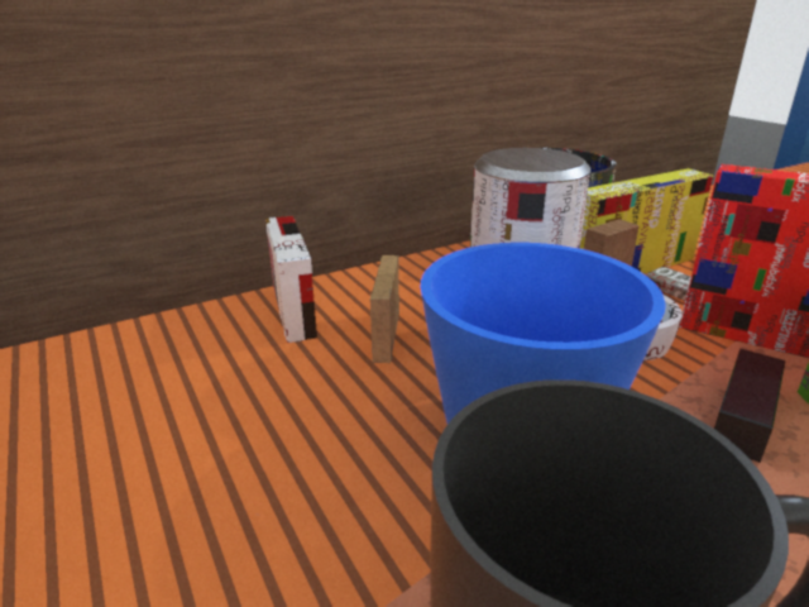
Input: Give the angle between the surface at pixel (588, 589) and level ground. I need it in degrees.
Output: 87°
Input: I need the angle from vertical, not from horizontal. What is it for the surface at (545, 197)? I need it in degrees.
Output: 0°
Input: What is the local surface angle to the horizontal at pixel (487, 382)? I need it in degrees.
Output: 80°
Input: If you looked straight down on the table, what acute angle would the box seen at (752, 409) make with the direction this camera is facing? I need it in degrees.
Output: 35°
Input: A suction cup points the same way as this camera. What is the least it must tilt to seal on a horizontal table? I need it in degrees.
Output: 62°
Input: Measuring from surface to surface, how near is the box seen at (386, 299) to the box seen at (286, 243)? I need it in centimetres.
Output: 4.1 cm
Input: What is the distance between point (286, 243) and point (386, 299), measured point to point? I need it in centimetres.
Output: 8.9 cm
